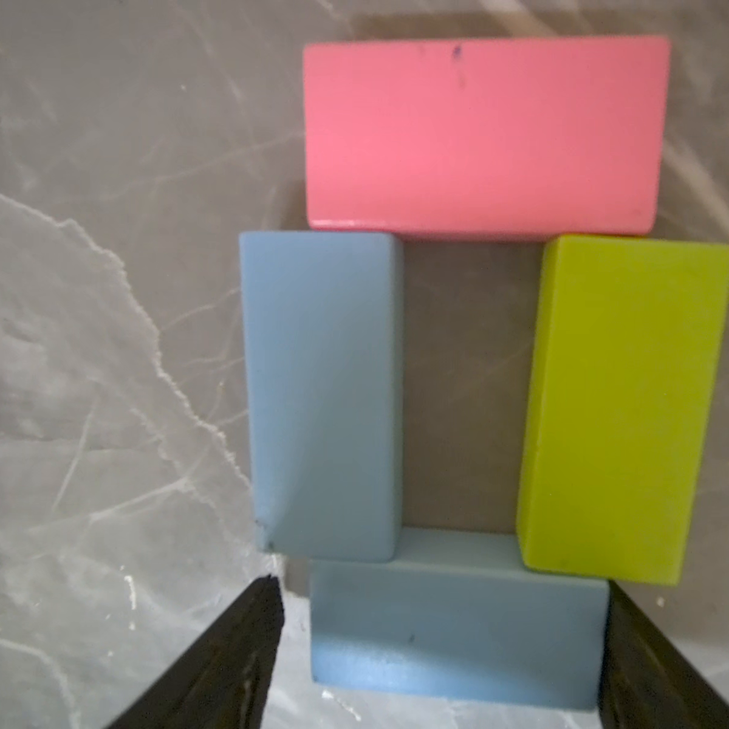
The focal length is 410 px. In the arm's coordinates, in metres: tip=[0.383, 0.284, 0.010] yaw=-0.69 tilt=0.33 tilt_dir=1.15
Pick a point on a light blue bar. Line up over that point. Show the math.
Light blue bar: pixel (458, 630)
Spot straight below the gripper: (425, 601)
Offset right in the picture ~ 0.008 m
Offset up in the picture ~ 0.001 m
Picture right, in the arm's axes = (cos(yaw), sin(yaw)) = (cos(-0.69), sin(-0.69)) = (0.771, -0.637)
Picture up, in the arm's axes = (-sin(yaw), cos(yaw)) = (0.637, 0.771)
Move = offset right * picture right + offset up * picture up = 0.008 * (0.771, -0.637) + 0.001 * (0.637, 0.771) = (0.007, -0.004) m
Target = tip + move = (0.383, 0.284) + (0.007, -0.004) = (0.390, 0.280) m
Length of the move = sqrt(0.007**2 + (-0.004)**2) = 0.008 m
Lined up before the move (within 0.02 m)? 0.008 < 0.02, so yes
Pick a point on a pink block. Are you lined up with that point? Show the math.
Pink block: pixel (483, 135)
Spot straight below the gripper: (425, 601)
Offset right in the picture ~ 0.010 m
Offset up in the picture ~ 0.090 m
Picture right, in the arm's axes = (cos(yaw), sin(yaw)) = (cos(-0.69), sin(-0.69)) = (0.771, -0.637)
Picture up, in the arm's axes = (-sin(yaw), cos(yaw)) = (0.637, 0.771)
Move = offset right * picture right + offset up * picture up = 0.010 * (0.771, -0.637) + 0.090 * (0.637, 0.771) = (0.065, 0.063) m
Target = tip + move = (0.383, 0.284) + (0.065, 0.063) = (0.448, 0.347) m
Length of the move = sqrt(0.065**2 + 0.063**2) = 0.091 m
Lined up (within 0.02 m)? 0.091 >= 0.02, so no
